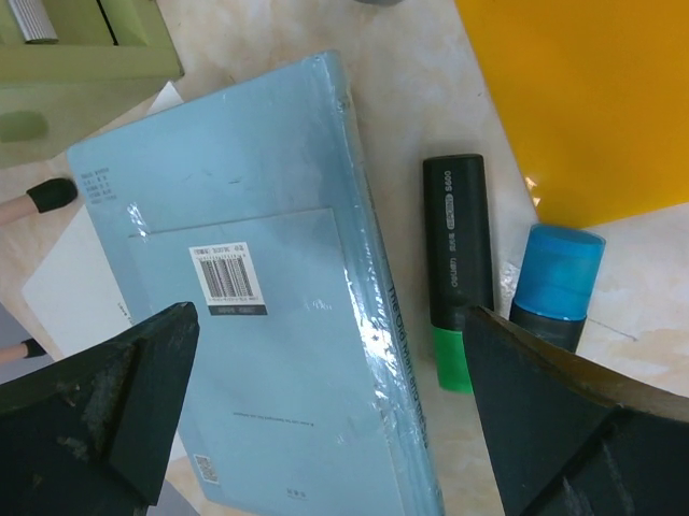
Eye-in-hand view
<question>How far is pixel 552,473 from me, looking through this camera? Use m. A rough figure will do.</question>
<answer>approximately 0.09m</answer>
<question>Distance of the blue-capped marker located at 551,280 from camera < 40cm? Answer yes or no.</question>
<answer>yes</answer>
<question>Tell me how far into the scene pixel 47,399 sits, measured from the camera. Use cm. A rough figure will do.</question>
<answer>approximately 7cm</answer>
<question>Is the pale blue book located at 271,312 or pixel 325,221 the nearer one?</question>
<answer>pixel 325,221</answer>
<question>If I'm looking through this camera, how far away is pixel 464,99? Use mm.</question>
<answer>approximately 182mm</answer>
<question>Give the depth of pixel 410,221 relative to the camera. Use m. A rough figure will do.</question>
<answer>approximately 0.21m</answer>
